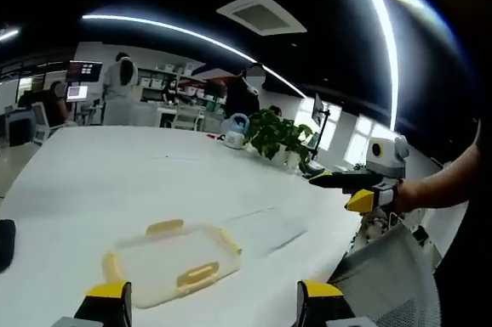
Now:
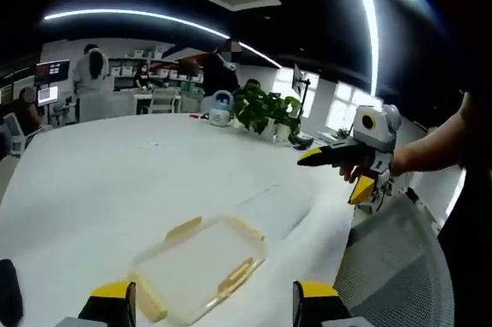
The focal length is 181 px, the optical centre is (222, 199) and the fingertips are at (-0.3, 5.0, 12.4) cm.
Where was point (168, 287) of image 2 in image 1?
[137, 272]
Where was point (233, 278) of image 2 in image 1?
[193, 275]
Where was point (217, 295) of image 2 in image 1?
[176, 288]
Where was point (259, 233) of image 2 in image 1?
[236, 246]
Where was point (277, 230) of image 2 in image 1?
[257, 248]
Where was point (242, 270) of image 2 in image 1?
[204, 271]
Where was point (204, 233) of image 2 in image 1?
[185, 236]
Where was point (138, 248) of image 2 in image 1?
[121, 235]
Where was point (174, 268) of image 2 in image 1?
[147, 259]
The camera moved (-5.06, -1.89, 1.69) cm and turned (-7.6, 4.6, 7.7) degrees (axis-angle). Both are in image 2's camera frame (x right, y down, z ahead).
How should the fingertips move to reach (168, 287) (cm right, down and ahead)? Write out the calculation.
Match in image 1: (137, 272)
Lens distortion: too large to triangulate
Estimated depth ≈ 18.4 cm
Right of the camera ≈ -6.1 cm
Down from the camera ≈ 10.1 cm
Offset = (right, down, depth) − fingertips = (-6.1, 10.1, 18.4) − (-0.3, 5.0, 12.4) = (-5.8, 5.1, 6.0) cm
Between the fingers? no
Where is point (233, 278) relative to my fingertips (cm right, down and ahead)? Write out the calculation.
Match in image 1: (193, 275)
Lens distortion: small
With the camera's turn undone = (193, 275) rotated by (7.6, -4.6, -7.7) degrees = (188, 253)
Shift in x = 188 − 233 = -45 px
Pixels from centre = 188 − 222 = -34 px
Depth = (focal length × move right − pixels from centre × move ahead) / shift = (181 × (-5.06) − (-34) × 1.69) / (-45) = (-915.86 − (-57.46)) / (-45) = -858.4 / (-45) = 19.1 cm
Right of the camera ≈ 1.3 cm
Down from the camera ≈ 8.9 cm
Offset = (right, down, depth) − fingertips = (1.3, 8.9, 19.1) − (-0.3, 5.0, 12.4) = (1.6, 3.9, 6.7) cm
Between the fingers? no
